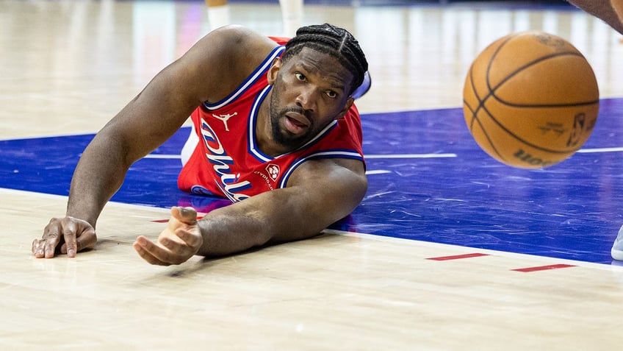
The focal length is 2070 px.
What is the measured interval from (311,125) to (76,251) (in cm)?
125

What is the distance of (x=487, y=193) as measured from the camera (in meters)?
9.56

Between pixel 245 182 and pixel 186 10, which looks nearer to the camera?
pixel 245 182

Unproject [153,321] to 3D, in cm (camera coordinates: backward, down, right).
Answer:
(-554, 39, -42)

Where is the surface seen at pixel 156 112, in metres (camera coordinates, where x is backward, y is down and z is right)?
(-8.15, -0.25, -0.61)

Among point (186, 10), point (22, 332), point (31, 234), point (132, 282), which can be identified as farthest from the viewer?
point (186, 10)

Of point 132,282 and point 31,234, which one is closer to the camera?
point 132,282

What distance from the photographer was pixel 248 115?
843 cm

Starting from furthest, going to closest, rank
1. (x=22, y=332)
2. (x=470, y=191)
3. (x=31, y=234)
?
1. (x=470, y=191)
2. (x=31, y=234)
3. (x=22, y=332)

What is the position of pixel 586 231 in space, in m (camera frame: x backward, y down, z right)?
(-8.03, 0.22, 1.07)

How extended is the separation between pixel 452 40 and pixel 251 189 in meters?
20.7

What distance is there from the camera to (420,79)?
1982cm

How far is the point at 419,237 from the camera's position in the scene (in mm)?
7899

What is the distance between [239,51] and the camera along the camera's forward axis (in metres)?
8.43

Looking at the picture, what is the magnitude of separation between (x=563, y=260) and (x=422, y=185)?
296 centimetres

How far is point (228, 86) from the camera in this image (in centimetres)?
836

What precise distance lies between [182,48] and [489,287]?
1823 centimetres

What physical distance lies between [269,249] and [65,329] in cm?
213

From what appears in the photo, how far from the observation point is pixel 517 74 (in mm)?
6997

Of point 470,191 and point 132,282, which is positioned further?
point 470,191

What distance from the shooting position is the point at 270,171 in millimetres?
8405

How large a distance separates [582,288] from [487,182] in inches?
150

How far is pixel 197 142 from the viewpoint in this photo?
1037cm
